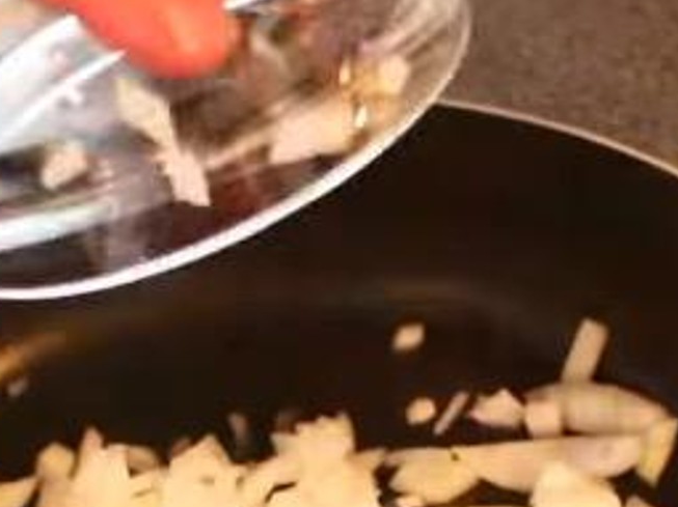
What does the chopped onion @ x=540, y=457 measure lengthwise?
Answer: Around 50 mm.
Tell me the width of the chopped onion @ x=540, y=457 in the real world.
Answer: Around 10 mm.
